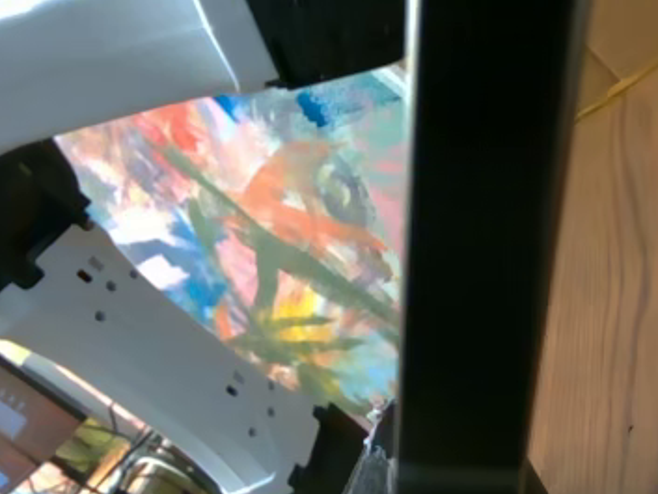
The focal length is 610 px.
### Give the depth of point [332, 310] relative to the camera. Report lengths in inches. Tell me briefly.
The depth is 47.8 in.

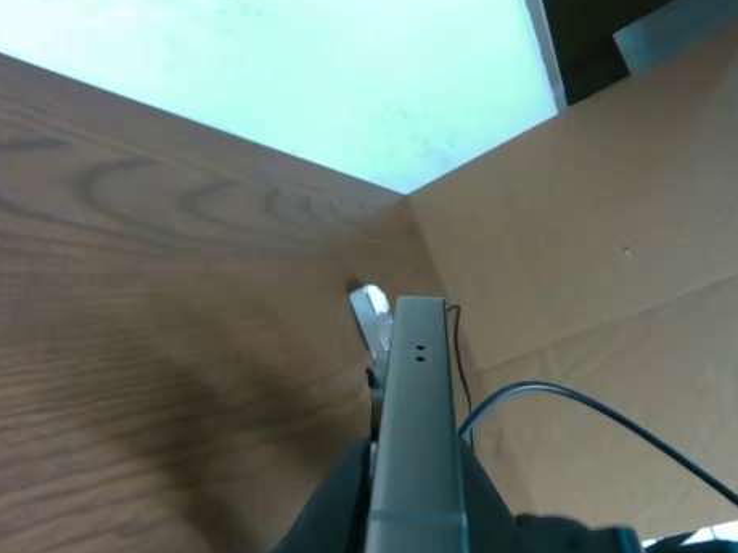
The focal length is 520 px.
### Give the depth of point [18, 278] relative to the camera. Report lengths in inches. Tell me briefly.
The depth is 13.3 in.

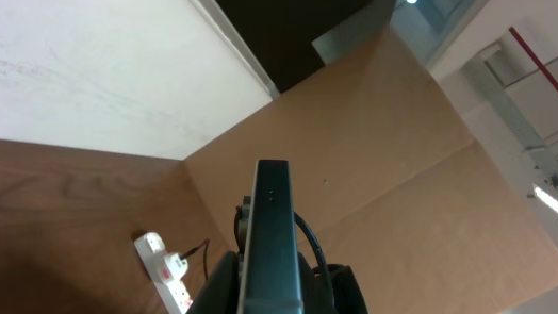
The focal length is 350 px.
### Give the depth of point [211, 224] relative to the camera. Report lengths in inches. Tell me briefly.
The depth is 41.8 in.

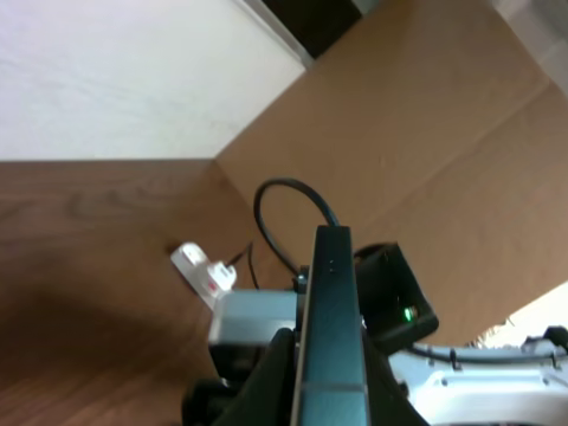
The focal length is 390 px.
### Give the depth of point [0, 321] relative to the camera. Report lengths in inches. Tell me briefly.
The depth is 16.2 in.

